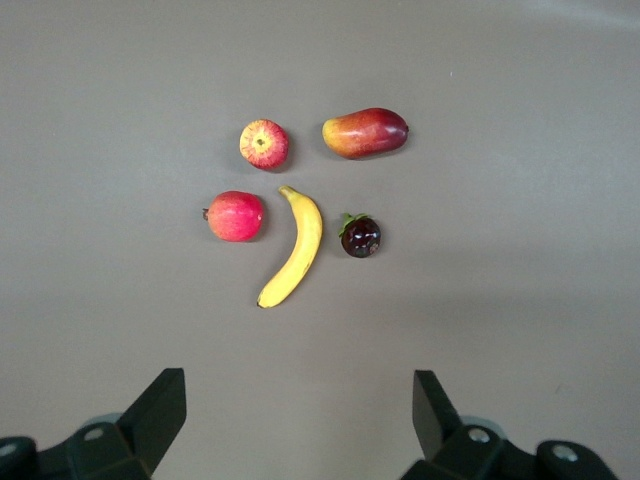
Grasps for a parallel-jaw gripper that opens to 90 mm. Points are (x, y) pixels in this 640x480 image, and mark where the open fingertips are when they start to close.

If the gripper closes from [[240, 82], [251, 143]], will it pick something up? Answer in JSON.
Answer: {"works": false, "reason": "finger_hits_object"}

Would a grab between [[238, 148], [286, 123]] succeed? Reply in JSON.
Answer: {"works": true}

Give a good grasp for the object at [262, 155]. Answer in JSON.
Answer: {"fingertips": [[248, 170], [284, 121]]}

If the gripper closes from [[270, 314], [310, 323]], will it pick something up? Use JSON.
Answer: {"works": false, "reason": "misses"}

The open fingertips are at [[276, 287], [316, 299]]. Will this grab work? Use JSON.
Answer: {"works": false, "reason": "finger_hits_object"}

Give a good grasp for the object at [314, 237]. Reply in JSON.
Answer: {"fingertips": [[286, 248], [323, 256]]}

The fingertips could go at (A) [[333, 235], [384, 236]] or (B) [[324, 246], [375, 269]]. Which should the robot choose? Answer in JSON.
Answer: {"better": "A", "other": "slips"}

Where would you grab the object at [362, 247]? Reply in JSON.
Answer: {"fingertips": [[336, 249], [382, 221]]}

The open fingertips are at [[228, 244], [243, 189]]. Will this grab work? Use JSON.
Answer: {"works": true}

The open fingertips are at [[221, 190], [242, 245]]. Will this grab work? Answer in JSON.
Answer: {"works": true}

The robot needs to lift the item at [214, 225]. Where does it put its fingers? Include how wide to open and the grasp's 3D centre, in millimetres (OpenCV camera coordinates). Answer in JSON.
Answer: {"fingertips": [[231, 186], [241, 246]], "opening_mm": 90, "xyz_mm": [-128, -41, 576]}

